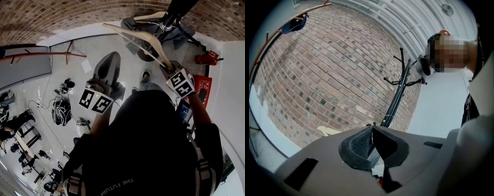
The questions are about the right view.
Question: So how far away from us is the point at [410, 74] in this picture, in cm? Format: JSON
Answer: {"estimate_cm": 92.7}

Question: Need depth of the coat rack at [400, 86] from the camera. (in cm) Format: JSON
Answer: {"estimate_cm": 35.1}

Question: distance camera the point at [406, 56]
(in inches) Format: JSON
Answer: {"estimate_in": 35.1}

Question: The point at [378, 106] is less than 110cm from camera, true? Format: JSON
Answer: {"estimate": true}

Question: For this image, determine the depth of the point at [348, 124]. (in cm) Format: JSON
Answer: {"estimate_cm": 47.8}

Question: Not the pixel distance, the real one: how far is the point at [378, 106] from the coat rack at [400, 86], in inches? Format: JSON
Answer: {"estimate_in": 13.1}

